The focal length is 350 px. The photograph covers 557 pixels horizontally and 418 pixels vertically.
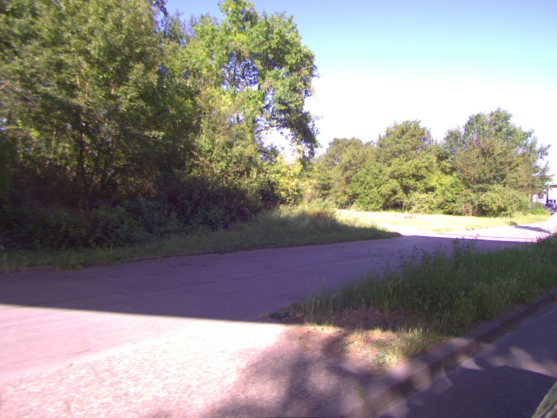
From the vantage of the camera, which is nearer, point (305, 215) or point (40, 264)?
point (40, 264)

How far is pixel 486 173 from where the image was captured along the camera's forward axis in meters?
32.3

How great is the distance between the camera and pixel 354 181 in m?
46.6

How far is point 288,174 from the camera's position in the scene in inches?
621

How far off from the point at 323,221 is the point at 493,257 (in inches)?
257

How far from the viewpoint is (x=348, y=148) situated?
48.8m

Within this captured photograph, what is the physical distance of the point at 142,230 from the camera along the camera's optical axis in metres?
9.46

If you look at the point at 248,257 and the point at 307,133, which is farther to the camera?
the point at 307,133

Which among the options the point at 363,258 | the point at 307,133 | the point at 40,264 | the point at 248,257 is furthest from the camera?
the point at 307,133

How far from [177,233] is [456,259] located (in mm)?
7273

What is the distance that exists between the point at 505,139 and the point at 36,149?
143 feet

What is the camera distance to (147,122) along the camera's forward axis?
11674 mm

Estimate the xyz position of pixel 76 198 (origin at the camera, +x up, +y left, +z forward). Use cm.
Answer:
(32, 614, 1085)

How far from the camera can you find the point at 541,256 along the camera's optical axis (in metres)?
6.92

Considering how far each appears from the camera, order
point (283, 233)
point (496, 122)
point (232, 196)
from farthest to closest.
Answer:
point (496, 122), point (232, 196), point (283, 233)

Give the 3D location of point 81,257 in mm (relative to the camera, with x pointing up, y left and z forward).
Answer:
(-895, 3777, 6859)

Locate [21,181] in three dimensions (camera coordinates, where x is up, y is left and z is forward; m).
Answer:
(0.77, 7.51, 10.48)

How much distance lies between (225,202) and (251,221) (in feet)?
3.70

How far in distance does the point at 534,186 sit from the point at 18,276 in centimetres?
4940

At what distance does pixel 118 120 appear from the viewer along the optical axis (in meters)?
9.70

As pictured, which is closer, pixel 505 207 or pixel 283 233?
pixel 283 233

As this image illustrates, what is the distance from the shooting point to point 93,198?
11.2 meters

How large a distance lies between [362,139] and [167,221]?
54990mm
